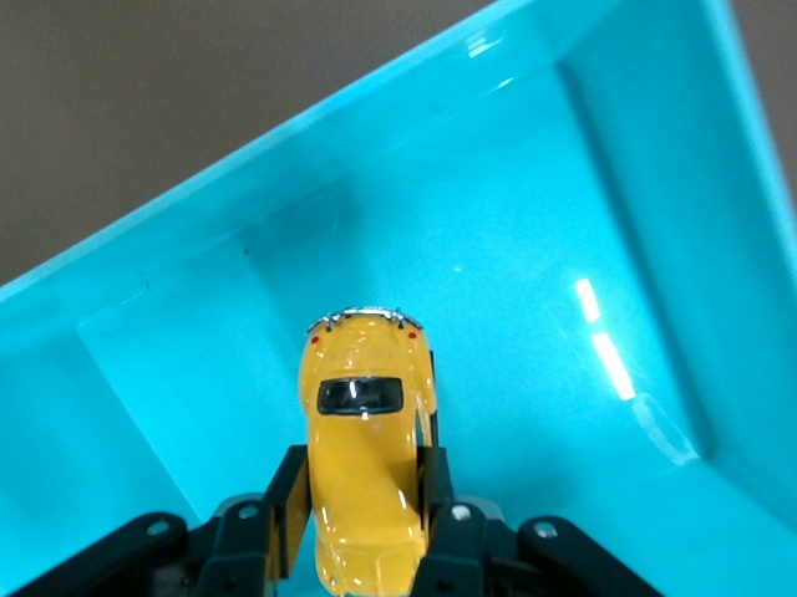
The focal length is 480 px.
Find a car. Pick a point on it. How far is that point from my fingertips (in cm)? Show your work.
Where the fingertips would meet: at (369, 475), depth ~ 16.4 cm
Car: at (366, 376), depth ~ 14.9 cm
Ahead = object depth - fingertip depth = 14.9 - 16.4 = -1.5 cm
Right of the fingertips ~ 0.0 cm
Down from the fingertips ~ -3.6 cm
Distance = sqrt(ahead**2 + right**2 + down**2) = sqrt((-1.5)**2 + 0.0**2 + (-3.6)**2) = 3.9 cm
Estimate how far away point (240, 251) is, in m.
0.251
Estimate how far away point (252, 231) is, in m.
0.247
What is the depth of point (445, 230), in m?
0.239
